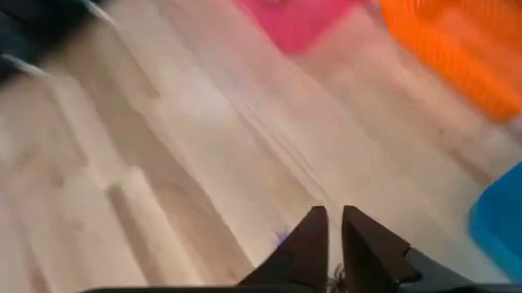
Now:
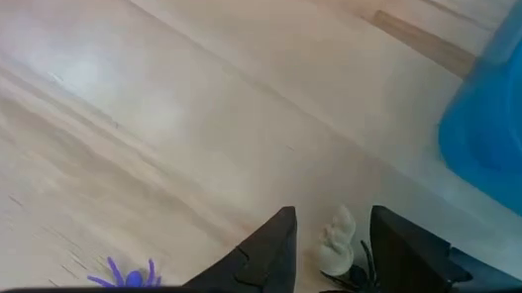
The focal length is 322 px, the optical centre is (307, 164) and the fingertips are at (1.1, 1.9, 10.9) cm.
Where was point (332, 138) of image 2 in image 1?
[415, 206]
